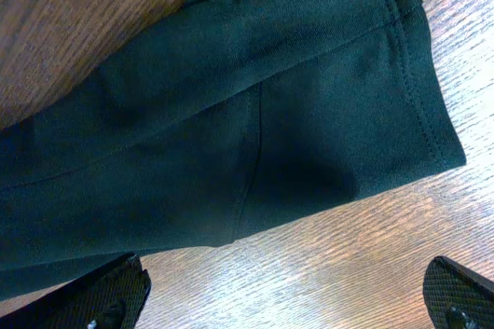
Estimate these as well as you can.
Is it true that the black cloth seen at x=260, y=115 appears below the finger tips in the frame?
No.
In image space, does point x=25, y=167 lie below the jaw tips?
No.
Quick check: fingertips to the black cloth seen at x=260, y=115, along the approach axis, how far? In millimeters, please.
Roughly 58 mm ahead of the tips.
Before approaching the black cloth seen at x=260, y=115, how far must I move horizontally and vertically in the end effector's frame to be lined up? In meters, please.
You'd move 0.011 m left and 0.034 m up.
